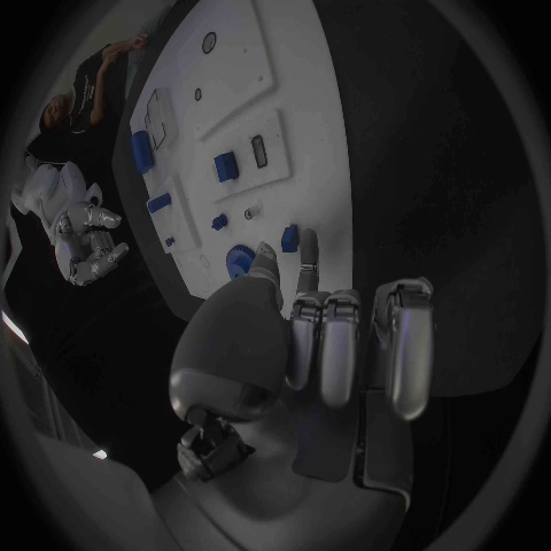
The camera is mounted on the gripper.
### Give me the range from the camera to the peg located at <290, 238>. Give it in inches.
5.6 inches

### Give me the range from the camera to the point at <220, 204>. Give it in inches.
7.3 inches

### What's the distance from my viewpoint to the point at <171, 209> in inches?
8.6 inches

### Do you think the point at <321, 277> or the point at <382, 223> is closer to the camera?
the point at <382, 223>

